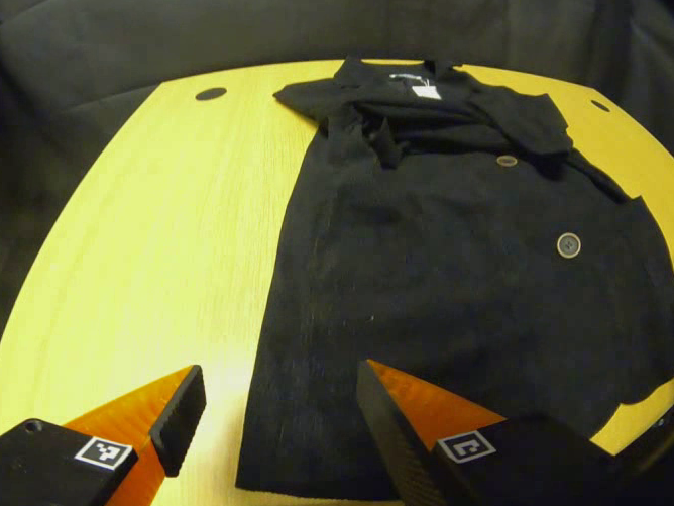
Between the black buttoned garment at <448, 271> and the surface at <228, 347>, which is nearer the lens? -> The surface at <228, 347>.
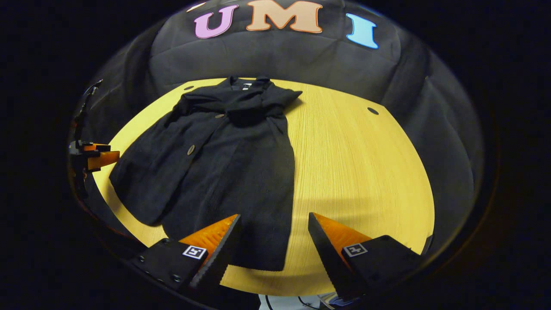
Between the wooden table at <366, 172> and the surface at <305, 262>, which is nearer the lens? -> The surface at <305, 262>.
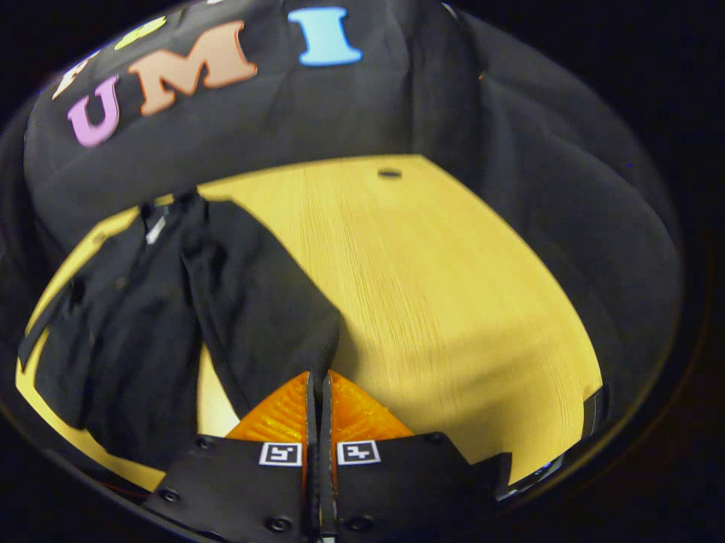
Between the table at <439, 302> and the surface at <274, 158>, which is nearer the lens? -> The table at <439, 302>.
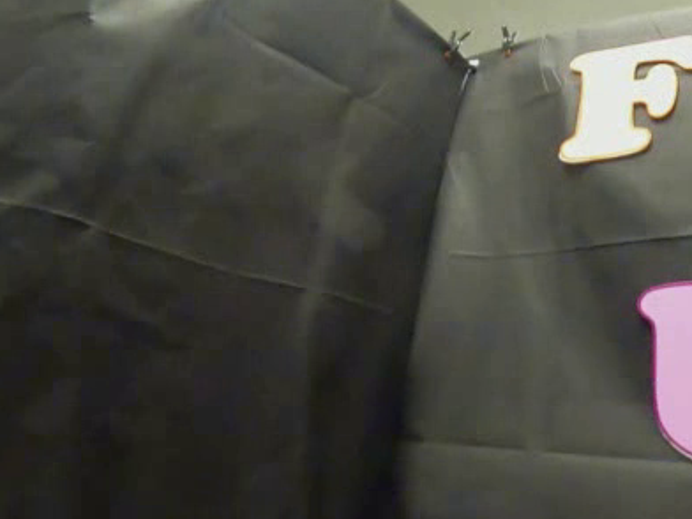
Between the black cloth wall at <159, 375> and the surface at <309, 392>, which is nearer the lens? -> The black cloth wall at <159, 375>.
